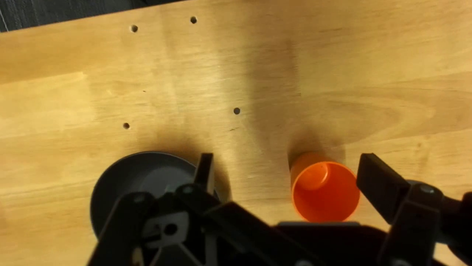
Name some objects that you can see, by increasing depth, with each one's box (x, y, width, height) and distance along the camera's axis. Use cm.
1. orange plastic cup: [290, 152, 70, 70]; 37.4 cm
2. black bowl: [90, 151, 105, 87]; 39.7 cm

